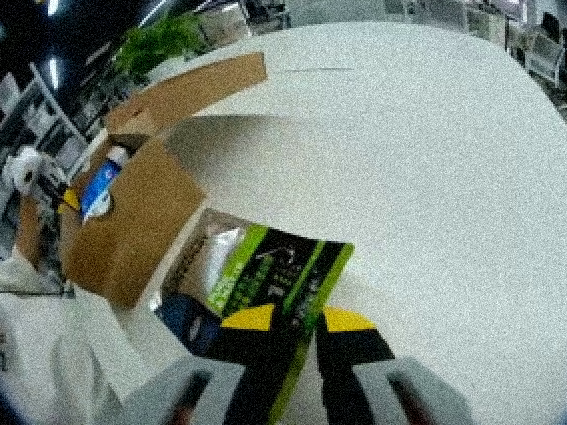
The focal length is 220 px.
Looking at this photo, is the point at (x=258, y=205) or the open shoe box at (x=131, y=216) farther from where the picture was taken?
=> point at (x=258, y=205)
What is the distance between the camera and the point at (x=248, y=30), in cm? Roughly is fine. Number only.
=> 380
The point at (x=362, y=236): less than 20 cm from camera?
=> Yes
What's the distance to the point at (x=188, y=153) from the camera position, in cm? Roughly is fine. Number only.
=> 30
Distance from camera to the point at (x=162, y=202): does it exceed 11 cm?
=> Yes
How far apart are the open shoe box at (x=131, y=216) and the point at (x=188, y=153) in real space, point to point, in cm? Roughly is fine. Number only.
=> 17
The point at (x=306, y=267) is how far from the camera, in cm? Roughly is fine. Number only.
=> 11
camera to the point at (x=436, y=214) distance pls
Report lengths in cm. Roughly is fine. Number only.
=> 13
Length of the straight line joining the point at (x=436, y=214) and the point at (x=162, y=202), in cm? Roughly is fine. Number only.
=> 22
